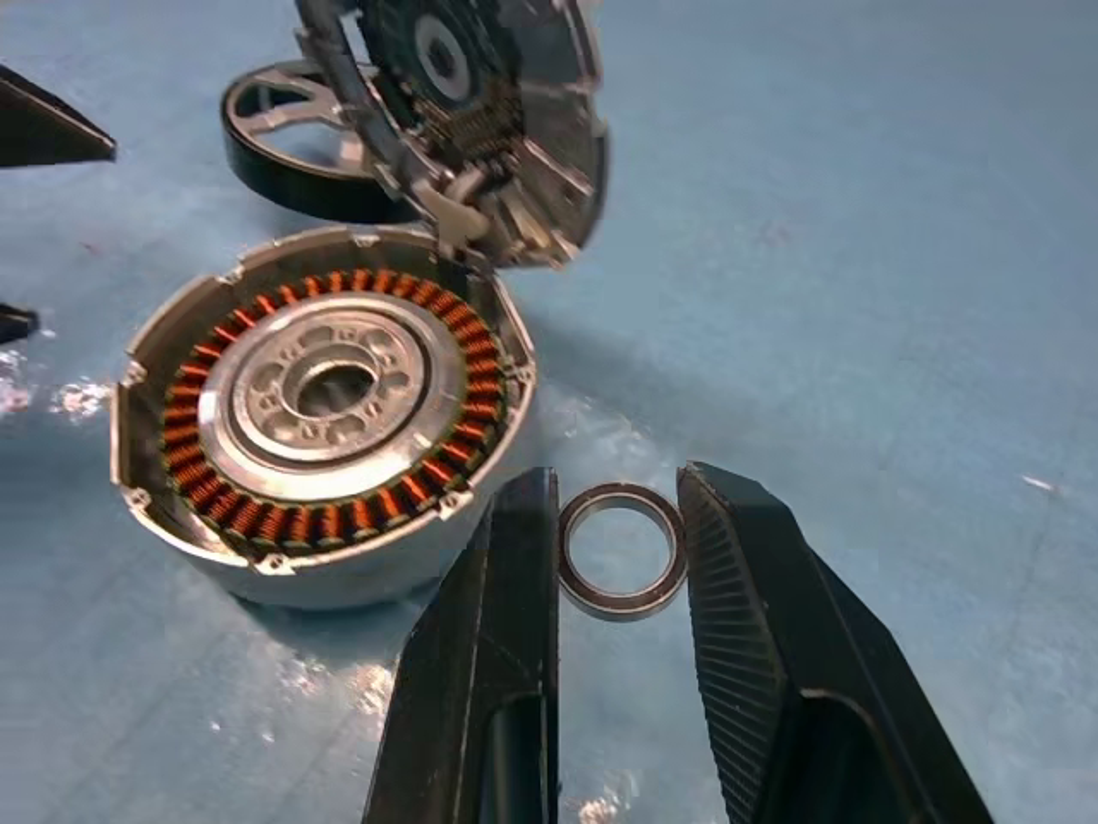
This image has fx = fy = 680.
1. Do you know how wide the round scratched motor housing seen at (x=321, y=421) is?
around 9.4 centimeters
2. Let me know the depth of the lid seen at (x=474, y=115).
around 14.6 centimeters
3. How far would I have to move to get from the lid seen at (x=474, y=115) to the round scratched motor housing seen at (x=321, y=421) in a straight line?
around 7.6 centimeters
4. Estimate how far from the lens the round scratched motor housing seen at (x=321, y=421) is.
around 15.7 centimeters
